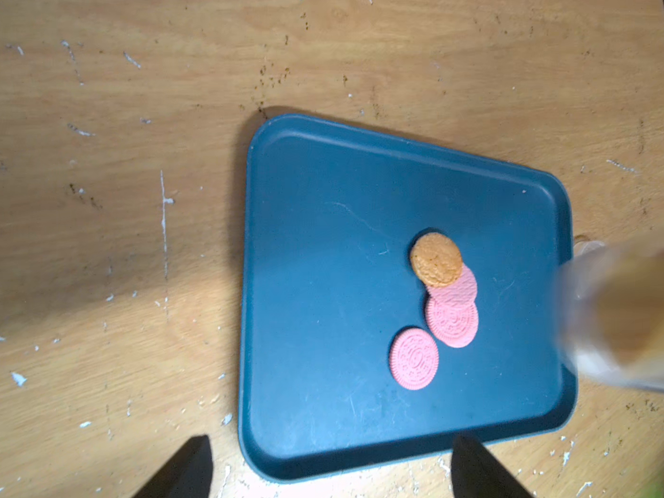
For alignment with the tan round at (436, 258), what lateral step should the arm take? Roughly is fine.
Right by 3 in
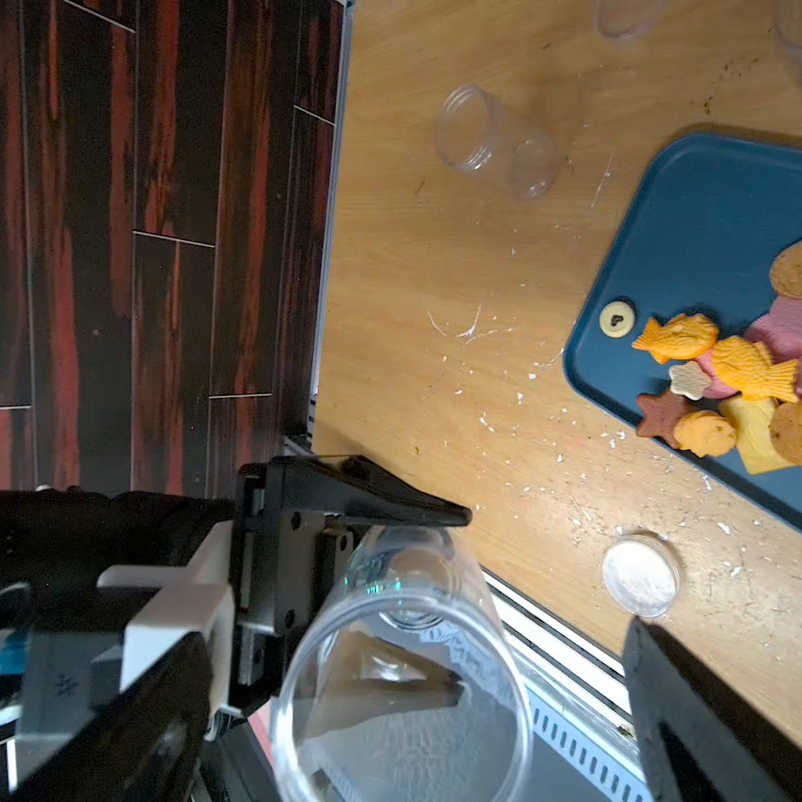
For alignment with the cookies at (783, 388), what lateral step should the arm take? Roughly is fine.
Right by 10 in
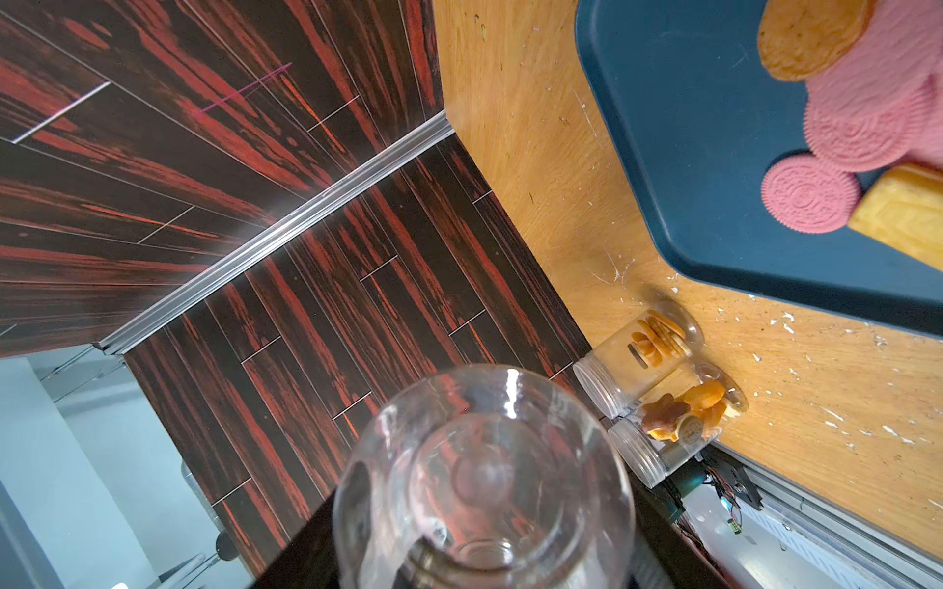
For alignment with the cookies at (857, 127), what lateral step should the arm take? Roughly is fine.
Right by 6 in
